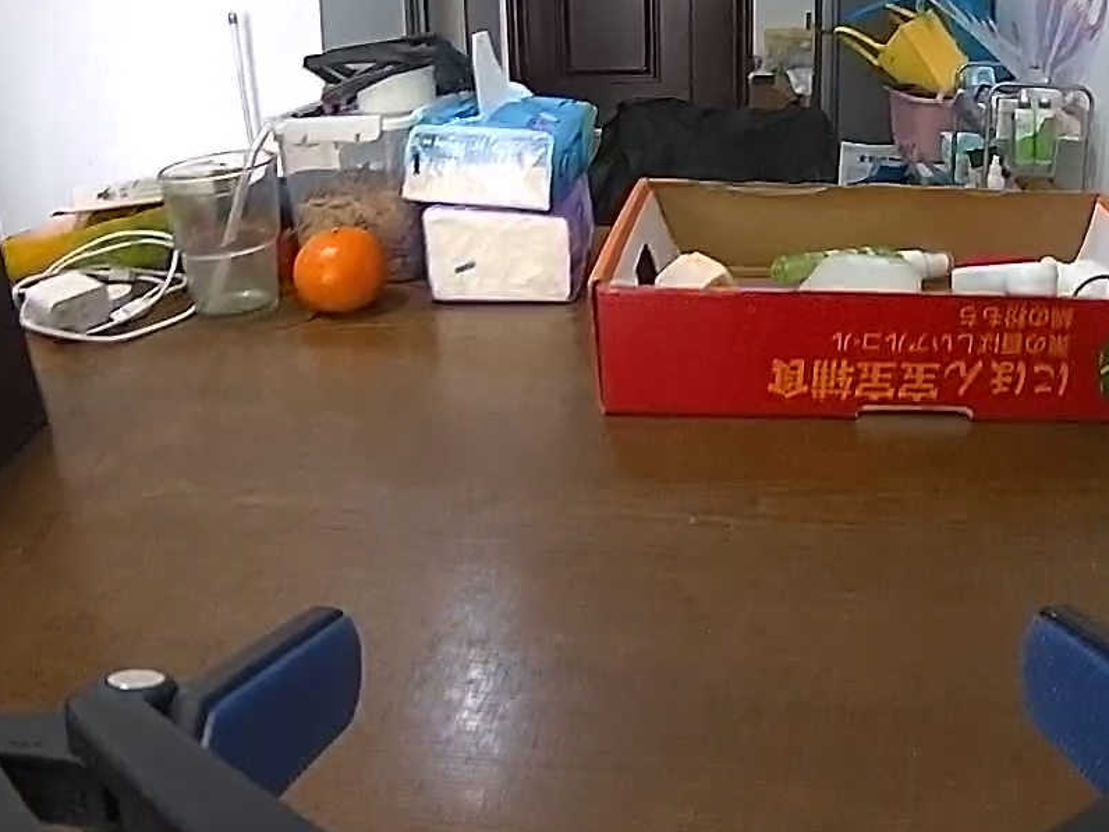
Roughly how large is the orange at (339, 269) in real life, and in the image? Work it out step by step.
Real size ~ 5.6 cm
Edge pixels: (339, 227), (339, 312)
Size in the image = 312 - 227 = 85 px
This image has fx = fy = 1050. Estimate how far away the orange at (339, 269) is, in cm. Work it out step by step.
Distance from the camera = focal length * real size / size in the image = 1050 * 5.6 / 85 = 69.2 cm
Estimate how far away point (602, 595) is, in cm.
39.2
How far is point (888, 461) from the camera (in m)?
0.484
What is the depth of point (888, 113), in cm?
313.7
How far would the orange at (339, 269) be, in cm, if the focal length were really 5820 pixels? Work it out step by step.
Distance from the camera = focal length * real size / size in the image = 5820 * 5.6 / 85 = 383.4 cm
